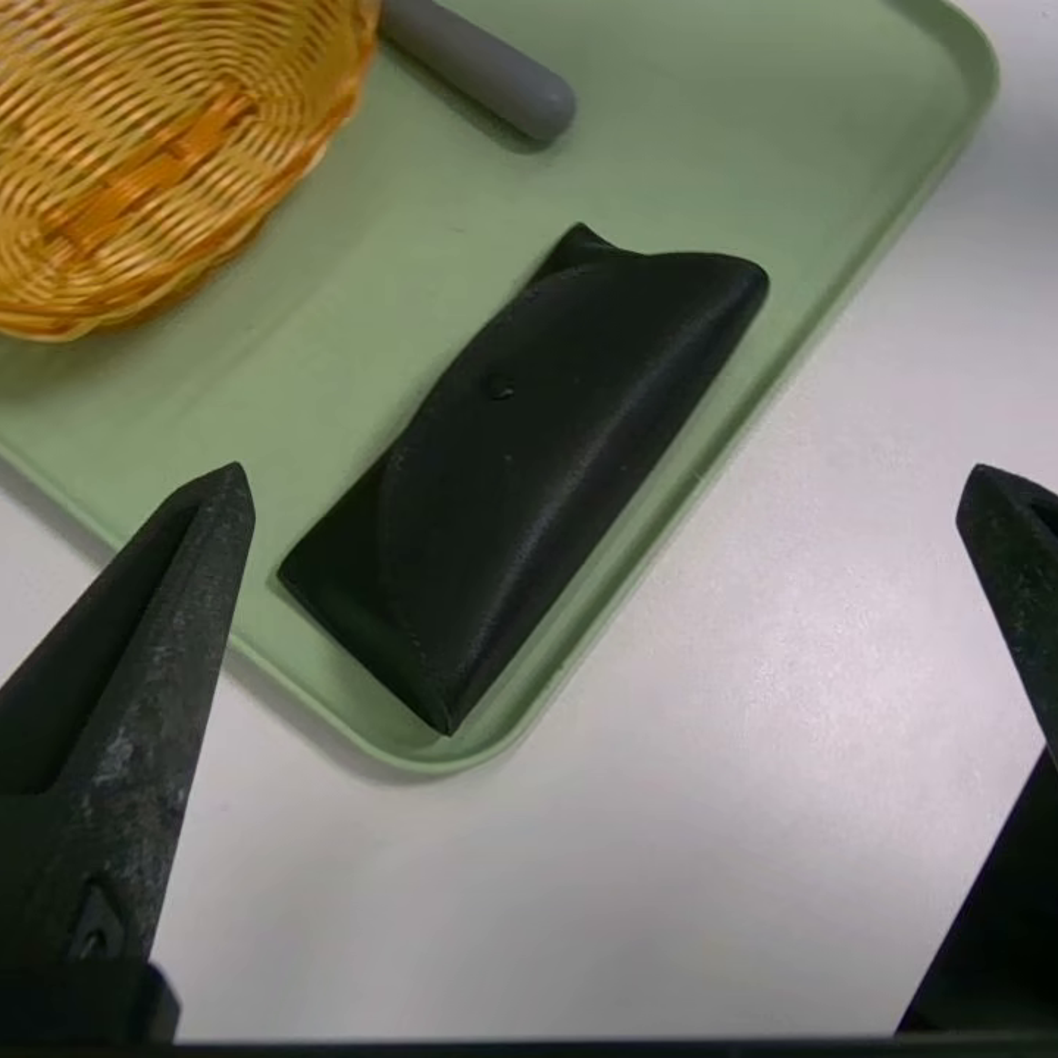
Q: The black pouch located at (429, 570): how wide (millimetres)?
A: Just about 66 mm.
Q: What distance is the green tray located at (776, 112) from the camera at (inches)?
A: Close to 14 in.
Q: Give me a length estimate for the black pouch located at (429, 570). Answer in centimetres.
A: 16 cm end to end.
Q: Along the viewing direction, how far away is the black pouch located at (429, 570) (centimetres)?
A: The black pouch located at (429, 570) sits about 26 cm away.
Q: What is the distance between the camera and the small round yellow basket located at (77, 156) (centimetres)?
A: Maybe 30 cm.
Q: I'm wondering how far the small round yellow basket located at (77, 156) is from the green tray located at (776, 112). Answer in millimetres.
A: Around 253 mm.
